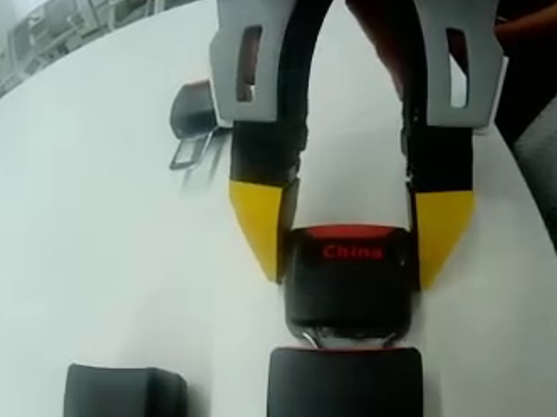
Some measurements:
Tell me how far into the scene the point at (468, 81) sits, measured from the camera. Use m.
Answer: 0.101 metres, roughly.
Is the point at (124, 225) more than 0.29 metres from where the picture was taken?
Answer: no
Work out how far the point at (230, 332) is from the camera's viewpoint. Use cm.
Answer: Somewhere near 15.0 centimetres.
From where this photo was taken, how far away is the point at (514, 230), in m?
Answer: Somewhere near 0.153 metres.
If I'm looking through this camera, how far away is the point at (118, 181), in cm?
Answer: Around 23.6 centimetres.
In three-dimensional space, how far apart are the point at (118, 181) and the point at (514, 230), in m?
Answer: About 0.249 metres.
